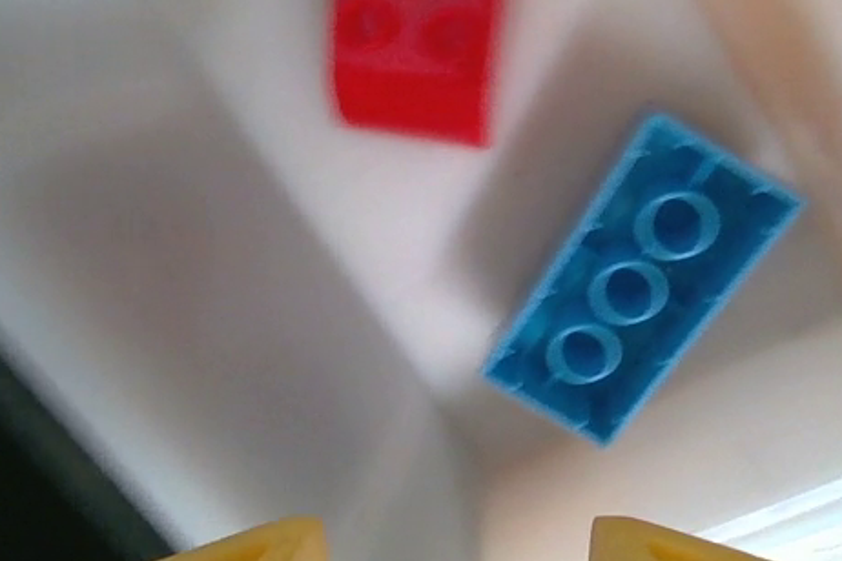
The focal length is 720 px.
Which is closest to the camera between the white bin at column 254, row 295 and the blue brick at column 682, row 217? the blue brick
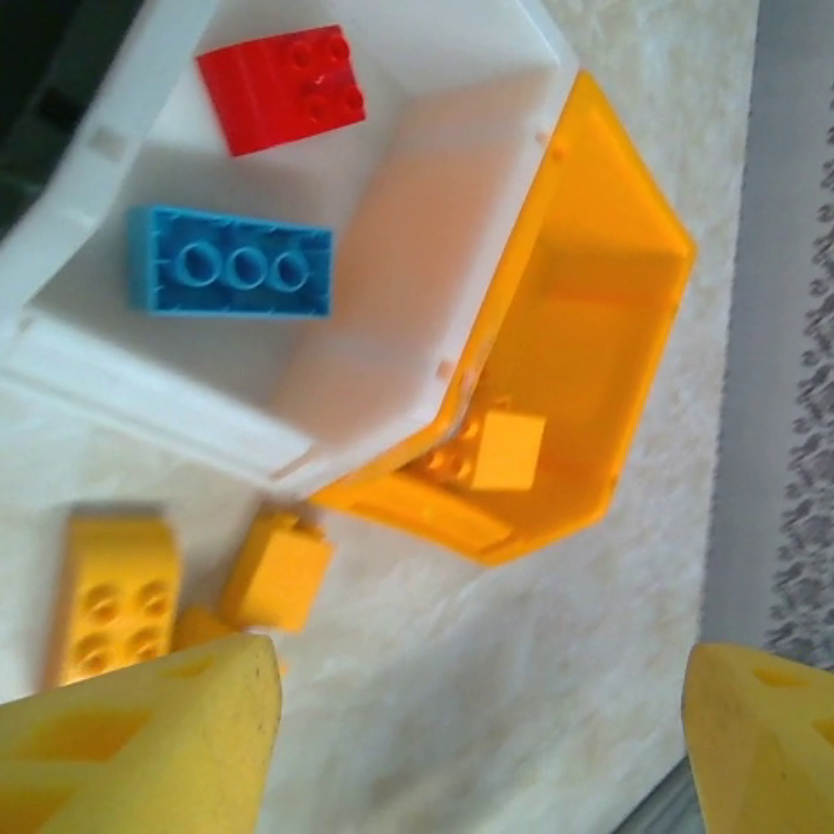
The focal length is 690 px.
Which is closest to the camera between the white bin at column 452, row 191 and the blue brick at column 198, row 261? the blue brick
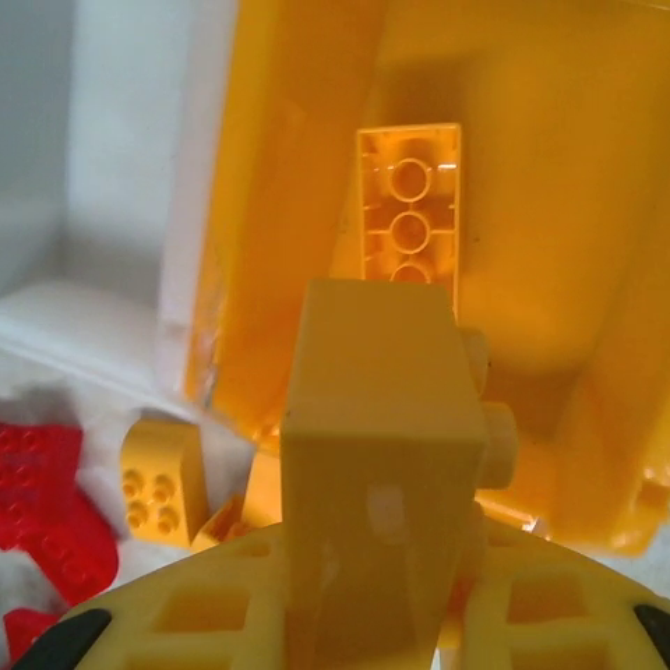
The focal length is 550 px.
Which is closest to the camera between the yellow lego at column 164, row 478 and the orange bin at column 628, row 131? the orange bin
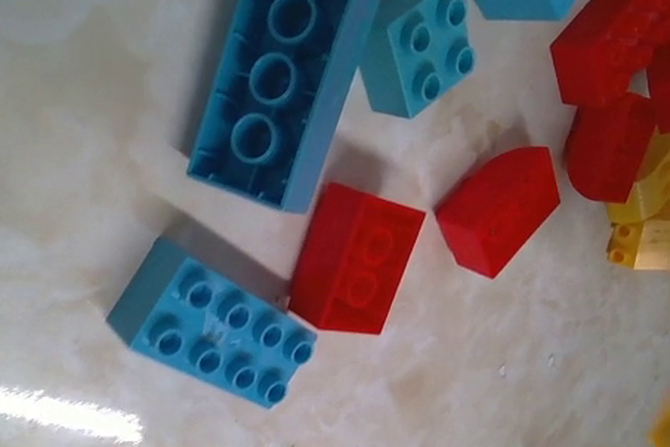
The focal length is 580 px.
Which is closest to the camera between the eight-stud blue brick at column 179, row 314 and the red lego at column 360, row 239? the eight-stud blue brick
